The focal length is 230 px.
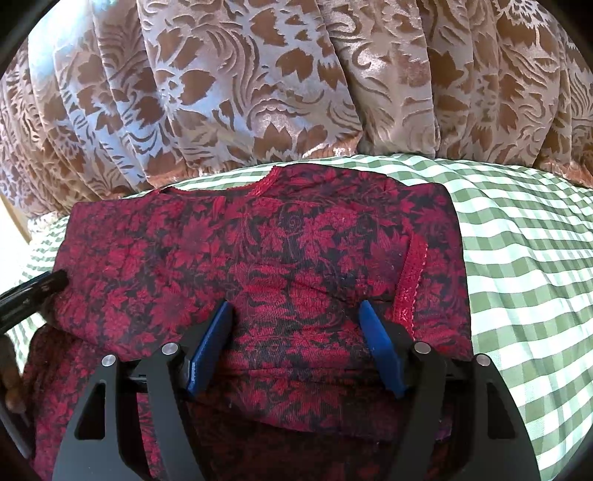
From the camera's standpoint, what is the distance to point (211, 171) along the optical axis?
0.36 metres

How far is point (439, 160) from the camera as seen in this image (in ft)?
0.77

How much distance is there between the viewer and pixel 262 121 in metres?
0.28

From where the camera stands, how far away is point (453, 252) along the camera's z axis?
4.28 inches

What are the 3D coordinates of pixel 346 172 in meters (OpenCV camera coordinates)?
(0.043, -0.064, 0.187)

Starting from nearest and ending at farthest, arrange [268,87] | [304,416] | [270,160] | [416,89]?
[304,416] → [416,89] → [268,87] → [270,160]

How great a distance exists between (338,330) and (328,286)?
0.84 inches

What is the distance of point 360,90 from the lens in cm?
21.6

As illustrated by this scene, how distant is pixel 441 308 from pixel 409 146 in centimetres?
21.8

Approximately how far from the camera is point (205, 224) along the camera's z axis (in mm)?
145

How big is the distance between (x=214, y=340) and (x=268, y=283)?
0.04 meters

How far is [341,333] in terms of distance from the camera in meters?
0.09

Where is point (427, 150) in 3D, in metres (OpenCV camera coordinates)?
(0.159, -0.117, 0.228)

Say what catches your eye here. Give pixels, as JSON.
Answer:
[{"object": "folded red garment", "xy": [259, 259]}, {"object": "checked cloth", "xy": [519, 259]}]

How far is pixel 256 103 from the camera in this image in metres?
0.26

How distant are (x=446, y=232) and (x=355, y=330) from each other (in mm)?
79

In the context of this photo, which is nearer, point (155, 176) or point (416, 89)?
point (416, 89)
